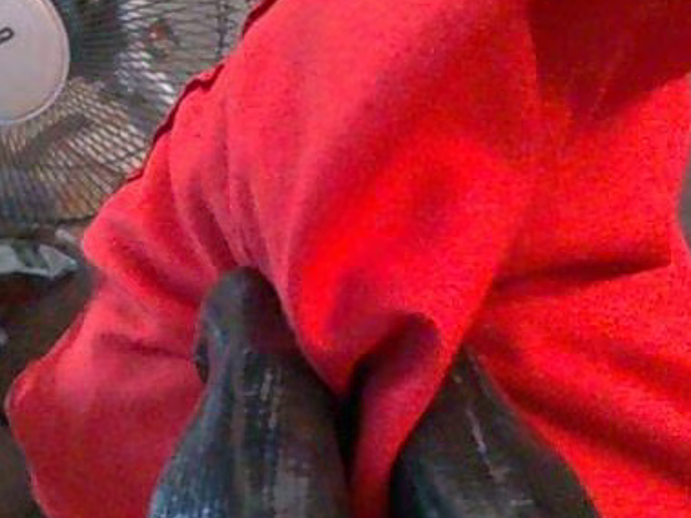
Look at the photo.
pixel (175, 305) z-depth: 12.0 cm
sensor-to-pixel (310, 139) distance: 6.9 cm
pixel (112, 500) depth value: 13.2 cm
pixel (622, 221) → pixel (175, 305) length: 6.9 cm
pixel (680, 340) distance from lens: 10.9 cm
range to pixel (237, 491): 5.6 cm
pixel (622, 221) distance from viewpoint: 10.9 cm
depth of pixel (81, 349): 13.8 cm
